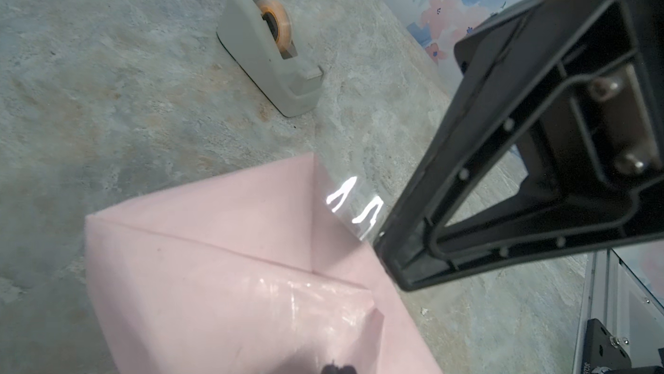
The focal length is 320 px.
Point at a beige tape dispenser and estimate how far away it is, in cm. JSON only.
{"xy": [269, 50], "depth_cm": 30.5}
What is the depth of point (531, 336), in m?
0.363
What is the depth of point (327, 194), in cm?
12.7
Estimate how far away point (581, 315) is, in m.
0.435
